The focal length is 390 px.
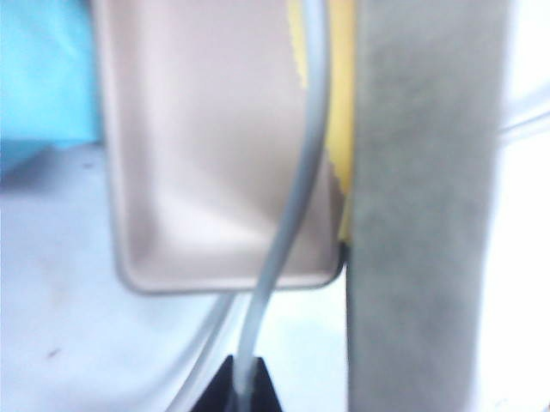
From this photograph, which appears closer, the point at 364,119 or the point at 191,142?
the point at 364,119

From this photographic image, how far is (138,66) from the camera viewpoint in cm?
11.8

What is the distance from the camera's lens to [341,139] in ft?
0.325

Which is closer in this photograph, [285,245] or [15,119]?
[15,119]

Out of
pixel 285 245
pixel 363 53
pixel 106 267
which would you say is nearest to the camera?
pixel 363 53

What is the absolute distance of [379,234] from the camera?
0.093 metres

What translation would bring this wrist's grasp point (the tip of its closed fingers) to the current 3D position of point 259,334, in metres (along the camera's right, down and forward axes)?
(0.001, 0.009, 0.050)

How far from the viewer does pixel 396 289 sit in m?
0.093

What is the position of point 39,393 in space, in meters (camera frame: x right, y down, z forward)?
(-0.091, 0.070, 0.146)

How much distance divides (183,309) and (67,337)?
0.043m

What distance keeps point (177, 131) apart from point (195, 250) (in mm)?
39

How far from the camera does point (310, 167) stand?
0.112m

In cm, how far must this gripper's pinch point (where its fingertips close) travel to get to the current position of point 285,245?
3.5

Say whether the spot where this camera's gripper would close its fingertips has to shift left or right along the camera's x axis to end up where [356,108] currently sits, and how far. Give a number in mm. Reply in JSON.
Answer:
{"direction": "right", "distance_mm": 27}

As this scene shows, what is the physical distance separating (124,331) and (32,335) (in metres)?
0.033

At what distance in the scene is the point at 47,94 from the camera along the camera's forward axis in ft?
0.311

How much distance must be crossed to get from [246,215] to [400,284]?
56 mm

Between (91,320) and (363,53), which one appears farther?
(91,320)

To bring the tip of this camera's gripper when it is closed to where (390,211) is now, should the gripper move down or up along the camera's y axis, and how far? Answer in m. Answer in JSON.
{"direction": "up", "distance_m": 0.037}

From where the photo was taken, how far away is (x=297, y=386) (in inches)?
5.90

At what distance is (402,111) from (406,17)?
0.020m

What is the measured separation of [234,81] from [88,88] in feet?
0.136

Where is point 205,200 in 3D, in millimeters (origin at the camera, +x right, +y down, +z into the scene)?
(-25, -2, 128)

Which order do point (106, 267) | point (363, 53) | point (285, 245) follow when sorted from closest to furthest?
point (363, 53) < point (285, 245) < point (106, 267)

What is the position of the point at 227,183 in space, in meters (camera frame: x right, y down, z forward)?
(-0.018, -0.008, 0.127)

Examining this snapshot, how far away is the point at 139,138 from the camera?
121 millimetres

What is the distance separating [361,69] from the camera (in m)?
0.091
